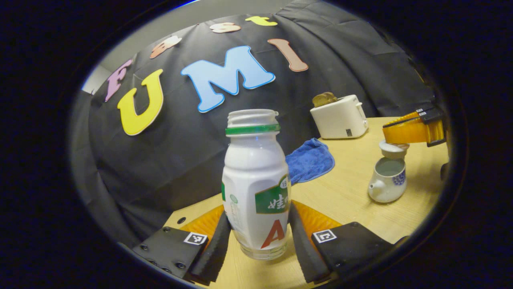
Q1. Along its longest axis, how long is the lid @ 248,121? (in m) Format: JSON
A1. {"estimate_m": 0.035}

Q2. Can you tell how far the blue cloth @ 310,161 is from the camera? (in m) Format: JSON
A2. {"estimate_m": 0.394}

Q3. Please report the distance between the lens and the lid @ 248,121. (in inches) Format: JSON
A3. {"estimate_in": 3.4}

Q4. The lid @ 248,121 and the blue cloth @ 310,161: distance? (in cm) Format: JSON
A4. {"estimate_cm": 36.6}

